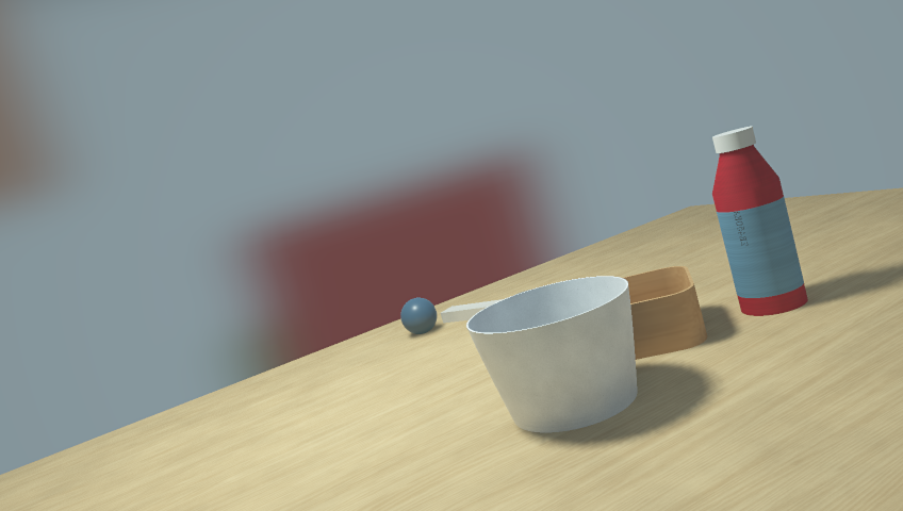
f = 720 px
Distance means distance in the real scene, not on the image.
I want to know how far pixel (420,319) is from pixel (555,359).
39 centimetres.

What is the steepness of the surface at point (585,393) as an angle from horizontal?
80 degrees.

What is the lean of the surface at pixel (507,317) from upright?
9 degrees.

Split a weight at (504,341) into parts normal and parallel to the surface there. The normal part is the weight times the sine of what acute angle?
7 degrees.

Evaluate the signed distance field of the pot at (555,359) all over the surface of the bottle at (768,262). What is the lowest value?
12 centimetres.

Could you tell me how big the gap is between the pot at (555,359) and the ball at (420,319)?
29 centimetres.

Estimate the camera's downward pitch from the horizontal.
7 degrees.

